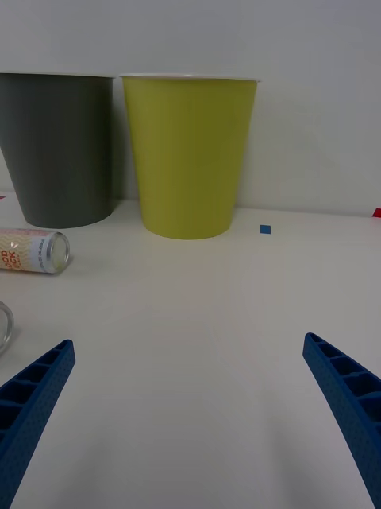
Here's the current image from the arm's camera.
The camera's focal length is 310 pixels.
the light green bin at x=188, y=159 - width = 6.7 inches
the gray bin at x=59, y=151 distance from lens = 18.0 inches
